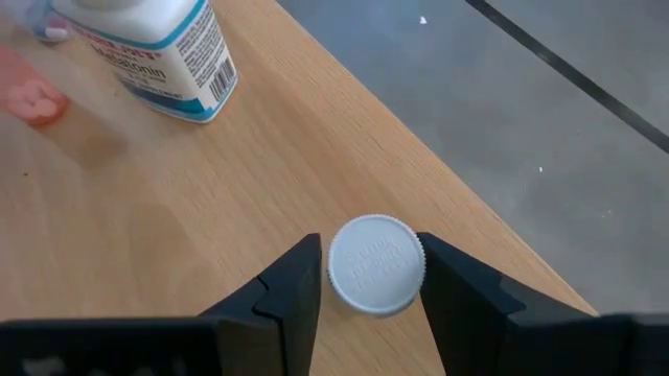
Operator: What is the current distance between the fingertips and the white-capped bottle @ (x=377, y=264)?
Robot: about 24 mm
